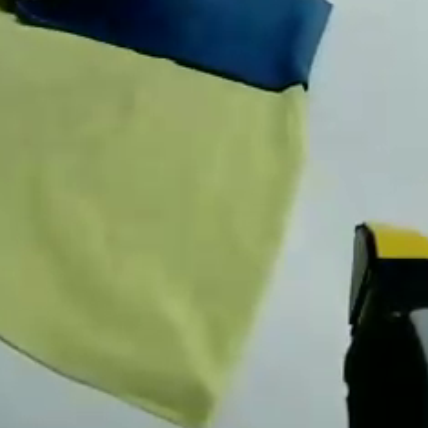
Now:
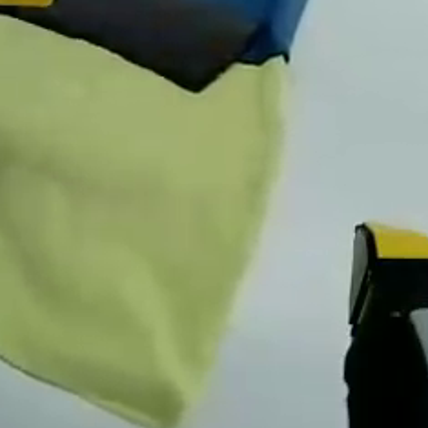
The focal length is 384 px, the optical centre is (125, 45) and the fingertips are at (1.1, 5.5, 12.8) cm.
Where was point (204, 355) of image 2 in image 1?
[232, 354]
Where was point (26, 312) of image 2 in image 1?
[55, 309]
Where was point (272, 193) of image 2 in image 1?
[290, 214]
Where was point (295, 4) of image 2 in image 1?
[313, 35]
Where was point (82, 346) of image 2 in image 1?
[112, 344]
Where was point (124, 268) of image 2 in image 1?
[153, 272]
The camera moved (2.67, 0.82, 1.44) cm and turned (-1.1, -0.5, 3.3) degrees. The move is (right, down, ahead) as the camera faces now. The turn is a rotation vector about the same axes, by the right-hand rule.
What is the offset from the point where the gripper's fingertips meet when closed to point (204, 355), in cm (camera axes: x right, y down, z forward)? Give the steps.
In image 1: (232, 354)
Lens distortion: too large to triangulate
Estimated depth ≈ 12.7 cm
Right of the camera ≈ 3.5 cm
Down from the camera ≈ 13.7 cm
From the fingertips = (right, down, depth) − fingertips = (3.5, 13.7, 12.7) − (1.1, 5.5, 12.8) = (2.4, 8.2, -0.1) cm
Between the fingers? no
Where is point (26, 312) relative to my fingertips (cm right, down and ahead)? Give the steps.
In image 1: (55, 309)
Lens distortion: too large to triangulate
Estimated depth ≈ 15.0 cm
Right of the camera ≈ -4.8 cm
Down from the camera ≈ 13.0 cm
From the fingertips = (right, down, depth) − fingertips = (-4.8, 13.0, 15.0) − (1.1, 5.5, 12.8) = (-5.9, 7.5, 2.2) cm
Between the fingers? no
